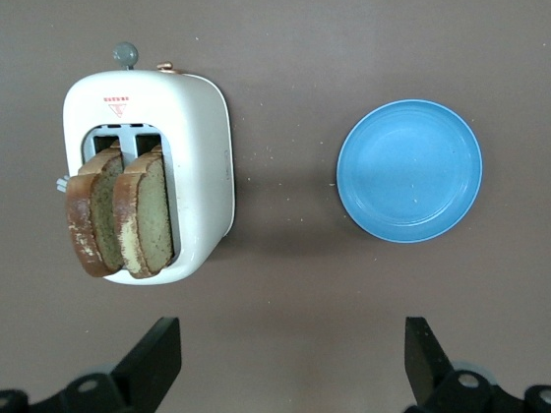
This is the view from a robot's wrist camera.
Question: Starting at the middle of the photo, does the path to the blue plate at x=409, y=167 head away from or towards the right border?
Answer: towards

Question: Would pushing the slice at x=91, y=187 toward the gripper mean moving it rightward in the camera's view?
Answer: yes

Question: Relative to the slice at x=91, y=187, is the camera's pointing error a leftward one?
Answer: no

